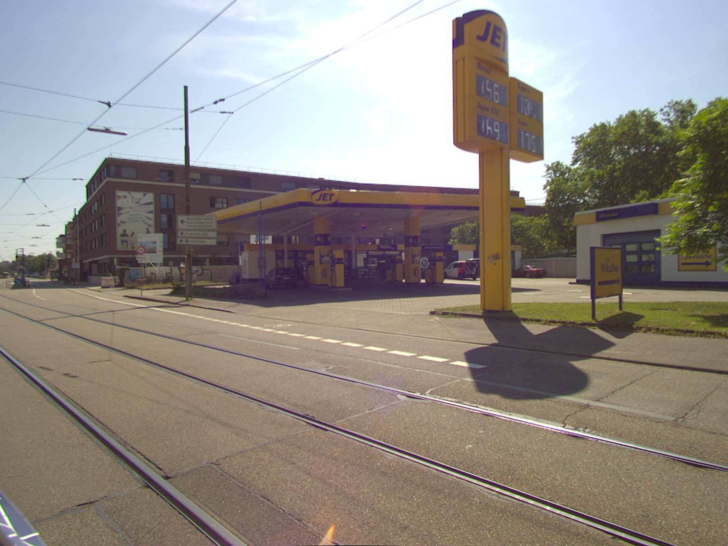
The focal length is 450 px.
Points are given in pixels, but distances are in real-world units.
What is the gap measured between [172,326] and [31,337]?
3.37m

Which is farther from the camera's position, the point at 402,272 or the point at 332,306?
the point at 402,272

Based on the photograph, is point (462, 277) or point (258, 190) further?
point (258, 190)

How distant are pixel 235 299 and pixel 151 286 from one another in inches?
1142

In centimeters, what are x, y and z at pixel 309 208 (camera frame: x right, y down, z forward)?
(-290, -333, 2391)

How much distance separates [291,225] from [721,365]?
28.6m

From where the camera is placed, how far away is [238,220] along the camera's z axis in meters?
29.3

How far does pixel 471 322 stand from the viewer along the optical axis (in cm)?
1212

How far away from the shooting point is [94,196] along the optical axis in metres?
72.9

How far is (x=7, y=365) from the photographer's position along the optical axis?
7700 millimetres

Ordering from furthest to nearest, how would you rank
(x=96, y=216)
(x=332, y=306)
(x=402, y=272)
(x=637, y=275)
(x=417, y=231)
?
1. (x=96, y=216)
2. (x=402, y=272)
3. (x=417, y=231)
4. (x=637, y=275)
5. (x=332, y=306)

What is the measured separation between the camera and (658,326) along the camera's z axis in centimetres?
957

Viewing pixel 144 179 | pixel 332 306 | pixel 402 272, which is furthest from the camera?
pixel 144 179

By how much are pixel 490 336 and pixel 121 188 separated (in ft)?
219

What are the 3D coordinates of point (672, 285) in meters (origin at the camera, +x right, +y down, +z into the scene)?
(15.96, 0.62, 23.92)

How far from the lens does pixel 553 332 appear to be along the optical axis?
32.9ft

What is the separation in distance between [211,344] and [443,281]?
2177 cm

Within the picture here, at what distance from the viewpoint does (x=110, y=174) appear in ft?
208

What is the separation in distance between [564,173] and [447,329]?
55.5 m

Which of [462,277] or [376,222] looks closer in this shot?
[376,222]

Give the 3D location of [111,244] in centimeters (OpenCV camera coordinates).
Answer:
(-3567, -388, 6315)

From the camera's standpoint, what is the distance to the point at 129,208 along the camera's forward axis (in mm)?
64501

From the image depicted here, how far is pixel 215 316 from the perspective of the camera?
56.1ft
